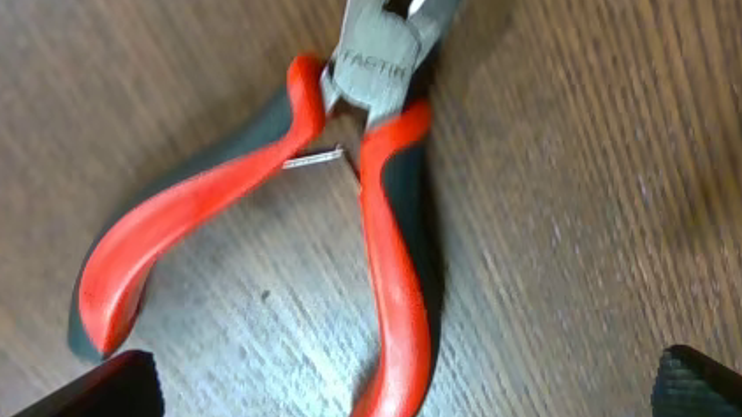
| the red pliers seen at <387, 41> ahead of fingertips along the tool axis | 1.7cm |
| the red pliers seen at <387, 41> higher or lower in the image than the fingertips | higher |
